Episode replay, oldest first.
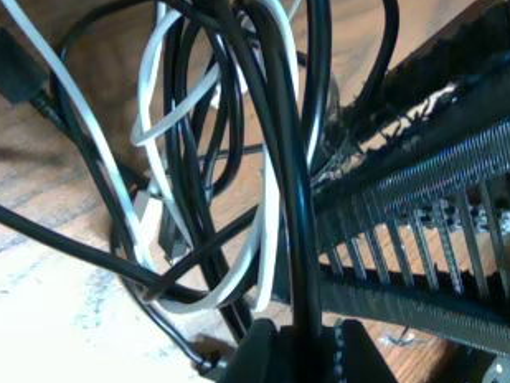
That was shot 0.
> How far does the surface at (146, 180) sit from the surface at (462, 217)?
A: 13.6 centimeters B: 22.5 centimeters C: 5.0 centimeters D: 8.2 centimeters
A: 13.6 centimeters
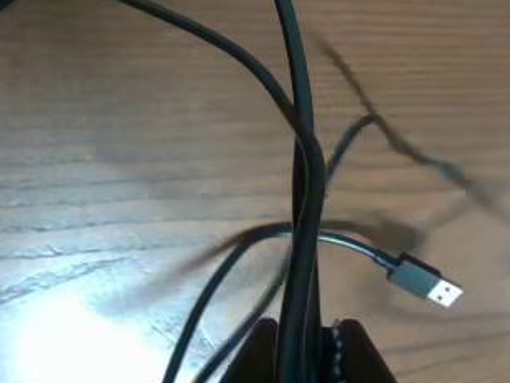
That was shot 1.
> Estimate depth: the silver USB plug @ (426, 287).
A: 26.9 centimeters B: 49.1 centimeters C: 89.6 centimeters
A: 26.9 centimeters
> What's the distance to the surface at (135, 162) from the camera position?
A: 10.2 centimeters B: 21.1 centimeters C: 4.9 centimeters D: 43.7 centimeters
B: 21.1 centimeters
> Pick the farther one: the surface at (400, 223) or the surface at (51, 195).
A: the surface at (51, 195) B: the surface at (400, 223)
B: the surface at (400, 223)
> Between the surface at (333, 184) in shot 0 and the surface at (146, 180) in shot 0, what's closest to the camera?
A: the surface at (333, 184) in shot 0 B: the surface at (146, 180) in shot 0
A: the surface at (333, 184) in shot 0
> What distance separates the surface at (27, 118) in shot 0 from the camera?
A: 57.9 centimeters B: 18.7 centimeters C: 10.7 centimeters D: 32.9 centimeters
B: 18.7 centimeters
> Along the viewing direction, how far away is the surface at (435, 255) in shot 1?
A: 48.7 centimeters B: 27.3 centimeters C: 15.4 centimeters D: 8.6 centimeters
B: 27.3 centimeters
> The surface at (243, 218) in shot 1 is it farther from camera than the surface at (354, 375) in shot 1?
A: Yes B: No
A: Yes
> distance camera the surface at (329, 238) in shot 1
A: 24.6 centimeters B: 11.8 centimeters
A: 24.6 centimeters
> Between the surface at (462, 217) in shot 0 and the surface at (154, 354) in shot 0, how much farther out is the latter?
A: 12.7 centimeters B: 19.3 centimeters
A: 12.7 centimeters
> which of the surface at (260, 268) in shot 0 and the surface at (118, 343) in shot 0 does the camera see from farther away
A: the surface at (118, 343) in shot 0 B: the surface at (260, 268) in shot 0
A: the surface at (118, 343) in shot 0
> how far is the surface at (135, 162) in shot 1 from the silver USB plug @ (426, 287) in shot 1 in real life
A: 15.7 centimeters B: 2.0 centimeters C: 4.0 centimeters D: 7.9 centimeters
A: 15.7 centimeters
